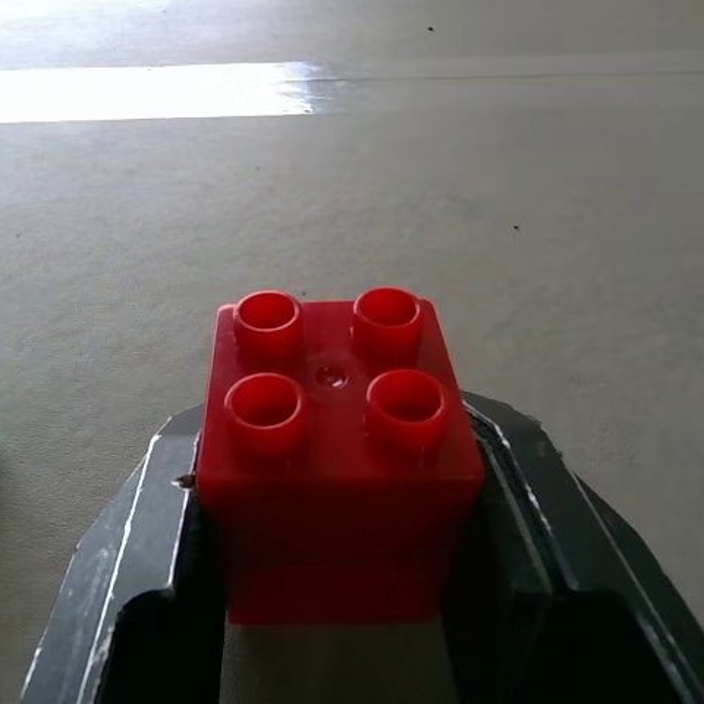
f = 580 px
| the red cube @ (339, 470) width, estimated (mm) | 31 |
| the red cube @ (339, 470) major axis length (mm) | 45 |
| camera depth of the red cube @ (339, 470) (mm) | 63 |
